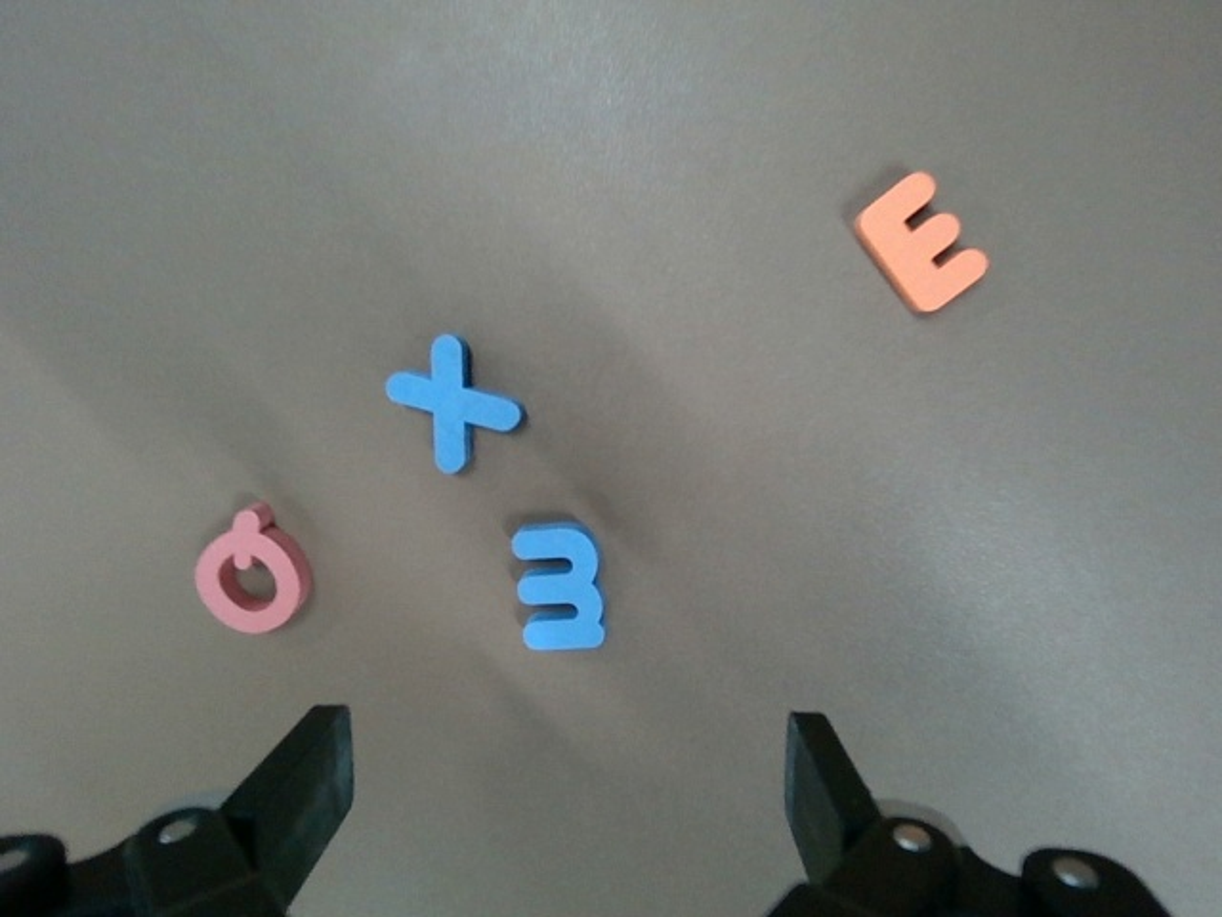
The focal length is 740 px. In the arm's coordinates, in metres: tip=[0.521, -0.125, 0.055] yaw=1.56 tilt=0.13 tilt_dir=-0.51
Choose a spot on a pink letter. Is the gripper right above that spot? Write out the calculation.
Pink letter: at (251, 577)
Spot straight below the gripper: (592, 644)
Offset right in the picture ≈ -0.107 m
Offset up in the picture ≈ 0.016 m
Picture right, in the arm's axes = (cos(yaw), sin(yaw)) = (cos(1.56), sin(1.56)) = (0.011, 1.000)
Picture up, in the arm's axes = (-sin(yaw), cos(yaw)) = (-1.000, 0.011)
Move = offset right × picture right + offset up × picture up = -0.107 × (0.011, 1.000) + 0.016 × (-1.000, 0.011) = (-0.017, -0.107) m
Target = tip + move = (0.521, -0.125) + (-0.017, -0.107) = (0.504, -0.232) m
Length of the move = √((-0.017)² + (-0.107)²) = 0.108 m
Lined up (within 0.02 m)? 0.108 ≥ 0.02, so no
